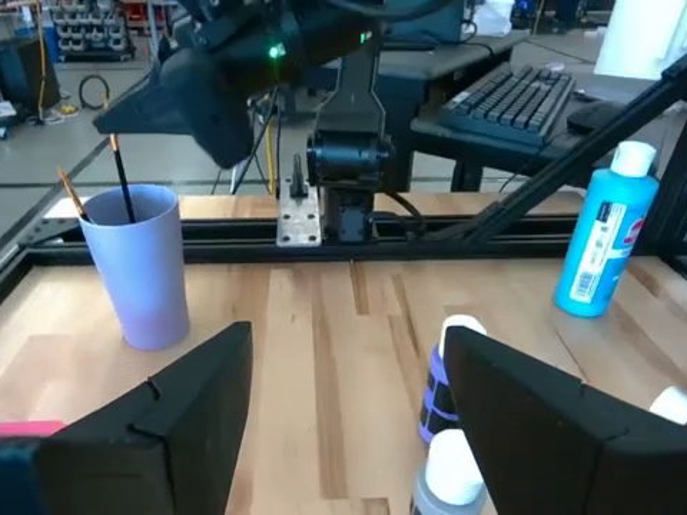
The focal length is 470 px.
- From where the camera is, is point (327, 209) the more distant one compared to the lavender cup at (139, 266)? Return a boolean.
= true
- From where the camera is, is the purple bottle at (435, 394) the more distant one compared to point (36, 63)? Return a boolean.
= false
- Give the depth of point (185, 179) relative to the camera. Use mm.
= 2806
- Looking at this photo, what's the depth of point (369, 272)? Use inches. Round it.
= 20
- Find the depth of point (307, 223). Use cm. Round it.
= 56
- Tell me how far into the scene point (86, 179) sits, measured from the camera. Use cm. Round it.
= 272
